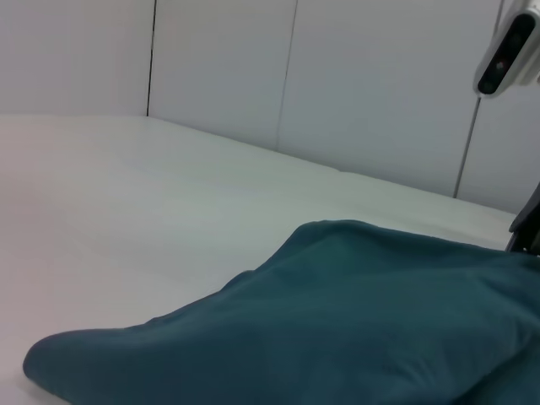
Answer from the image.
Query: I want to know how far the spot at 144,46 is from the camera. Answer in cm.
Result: about 119.9 centimeters
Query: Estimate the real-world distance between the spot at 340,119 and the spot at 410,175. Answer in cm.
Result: about 17.2 centimeters
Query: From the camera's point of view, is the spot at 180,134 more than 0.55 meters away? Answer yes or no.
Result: yes
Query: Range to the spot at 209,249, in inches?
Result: about 18.8 inches
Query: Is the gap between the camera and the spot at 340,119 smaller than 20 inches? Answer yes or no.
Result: no
